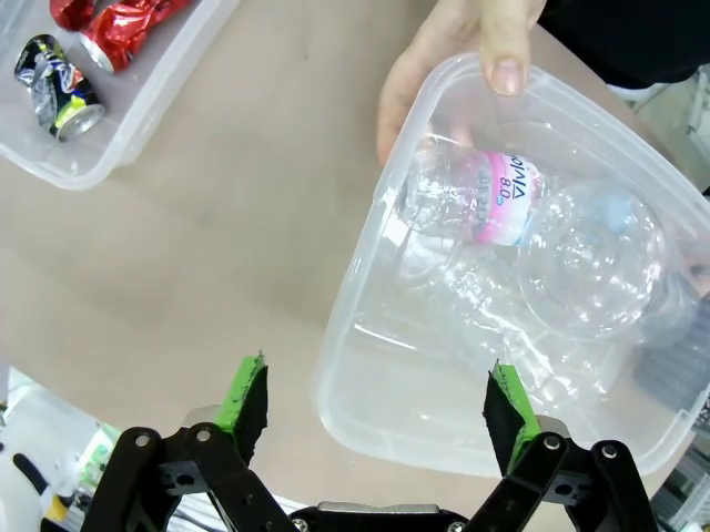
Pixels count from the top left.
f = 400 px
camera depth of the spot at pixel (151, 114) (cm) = 31.1
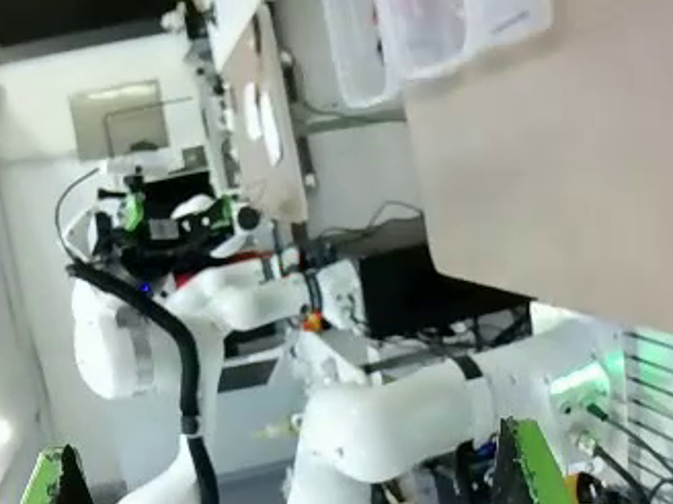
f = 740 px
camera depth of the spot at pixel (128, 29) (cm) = 626.7
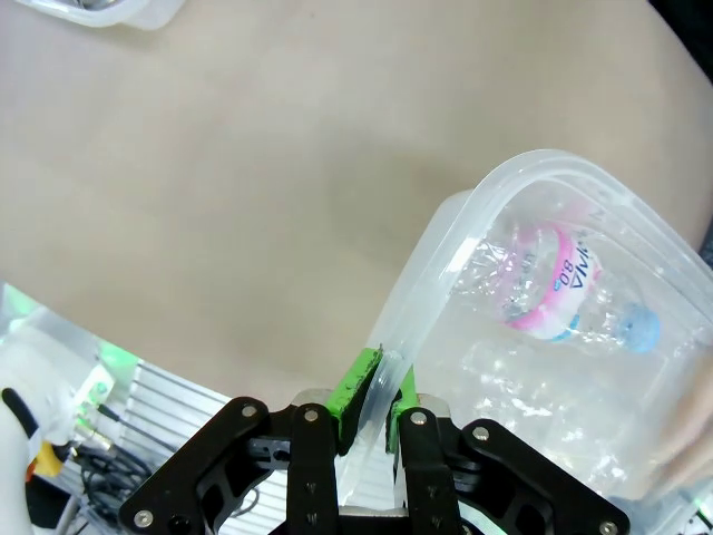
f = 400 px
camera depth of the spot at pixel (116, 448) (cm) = 46.8
